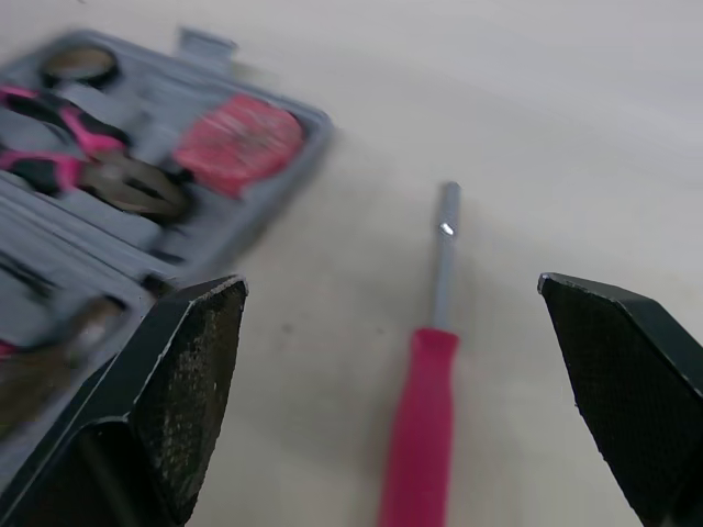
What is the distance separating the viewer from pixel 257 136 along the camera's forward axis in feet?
0.713

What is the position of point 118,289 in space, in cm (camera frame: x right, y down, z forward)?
(-9.1, 1.1, 16.9)

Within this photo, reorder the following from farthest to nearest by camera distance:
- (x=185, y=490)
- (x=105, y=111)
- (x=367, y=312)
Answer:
(x=105, y=111) > (x=367, y=312) > (x=185, y=490)

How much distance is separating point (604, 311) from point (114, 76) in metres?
0.292

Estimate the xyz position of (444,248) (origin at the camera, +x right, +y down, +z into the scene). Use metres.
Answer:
(0.045, -0.006, 0.204)

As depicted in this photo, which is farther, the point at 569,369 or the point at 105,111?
the point at 105,111

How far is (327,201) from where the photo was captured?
0.223 meters

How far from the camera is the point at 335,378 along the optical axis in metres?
0.165

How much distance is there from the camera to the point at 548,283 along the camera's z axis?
0.097 meters

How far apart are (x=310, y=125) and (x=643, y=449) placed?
8.00 inches

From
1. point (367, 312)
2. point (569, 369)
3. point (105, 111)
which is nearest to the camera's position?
point (569, 369)

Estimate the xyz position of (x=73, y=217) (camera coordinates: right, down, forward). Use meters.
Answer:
(-0.121, -0.019, 0.187)

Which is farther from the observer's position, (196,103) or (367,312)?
(196,103)

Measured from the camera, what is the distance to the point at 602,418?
77 millimetres

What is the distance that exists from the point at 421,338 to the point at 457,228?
6.9 cm

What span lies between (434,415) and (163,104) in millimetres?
233

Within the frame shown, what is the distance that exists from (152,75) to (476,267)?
23.1 cm

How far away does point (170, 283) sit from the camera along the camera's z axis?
171 millimetres

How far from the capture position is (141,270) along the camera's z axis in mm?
173

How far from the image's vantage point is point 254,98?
0.240 m

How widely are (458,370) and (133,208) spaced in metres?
0.157

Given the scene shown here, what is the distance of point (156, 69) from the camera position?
0.271 meters

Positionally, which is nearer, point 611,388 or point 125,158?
point 611,388
